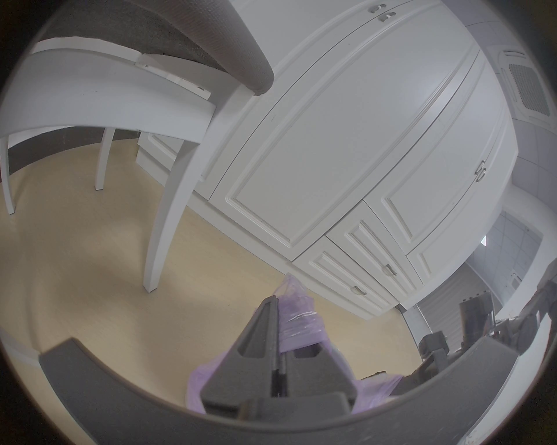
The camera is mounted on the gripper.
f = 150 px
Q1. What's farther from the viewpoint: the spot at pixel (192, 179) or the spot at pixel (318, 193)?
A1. the spot at pixel (318, 193)

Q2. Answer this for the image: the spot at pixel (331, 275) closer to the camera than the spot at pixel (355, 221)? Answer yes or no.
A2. no

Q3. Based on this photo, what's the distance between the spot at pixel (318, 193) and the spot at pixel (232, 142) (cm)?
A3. 31.1 cm

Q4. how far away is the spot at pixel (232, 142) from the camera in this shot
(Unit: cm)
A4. 41.5 cm

